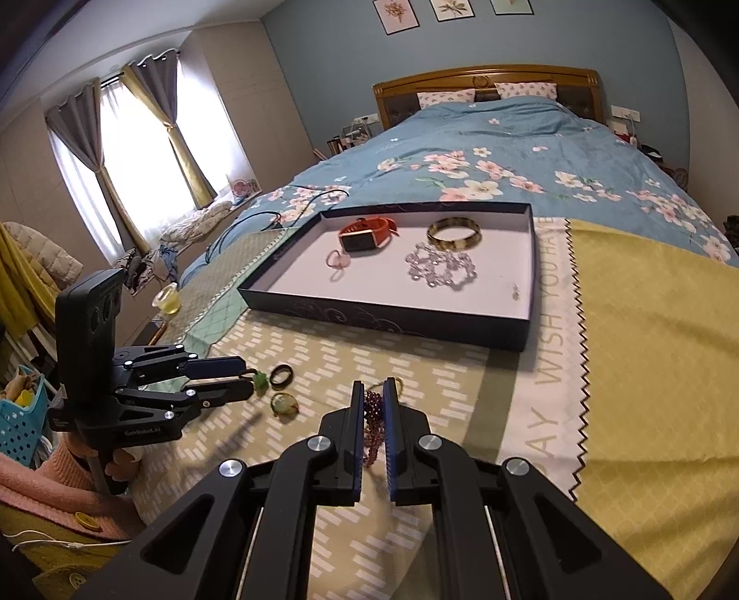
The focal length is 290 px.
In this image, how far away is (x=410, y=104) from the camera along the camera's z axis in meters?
1.763

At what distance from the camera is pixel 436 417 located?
168 mm

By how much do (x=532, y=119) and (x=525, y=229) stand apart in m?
1.535

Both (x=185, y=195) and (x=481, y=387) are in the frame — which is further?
(x=185, y=195)

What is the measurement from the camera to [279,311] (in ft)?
0.959

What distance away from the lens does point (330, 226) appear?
415 mm

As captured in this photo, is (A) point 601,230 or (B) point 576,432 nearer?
(B) point 576,432

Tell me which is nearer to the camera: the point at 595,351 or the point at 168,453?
the point at 595,351

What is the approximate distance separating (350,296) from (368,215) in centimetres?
15.6

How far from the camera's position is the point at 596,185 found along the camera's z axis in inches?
20.56

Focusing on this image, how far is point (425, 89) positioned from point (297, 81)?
55.09 inches

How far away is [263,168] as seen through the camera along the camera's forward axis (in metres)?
2.236

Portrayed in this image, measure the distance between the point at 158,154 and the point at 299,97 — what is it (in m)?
1.524

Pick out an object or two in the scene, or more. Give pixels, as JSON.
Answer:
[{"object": "yellow blanket", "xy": [656, 346]}, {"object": "black cable", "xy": [277, 213]}, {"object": "purple beaded bracelet", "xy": [374, 416]}]

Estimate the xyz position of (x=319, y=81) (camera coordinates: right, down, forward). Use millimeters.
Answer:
(-500, -2311, 1987)

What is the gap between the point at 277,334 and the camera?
274 mm

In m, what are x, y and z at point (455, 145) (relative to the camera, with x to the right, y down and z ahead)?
(0.289, -0.600, 0.812)

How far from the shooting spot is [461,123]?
116.9 cm
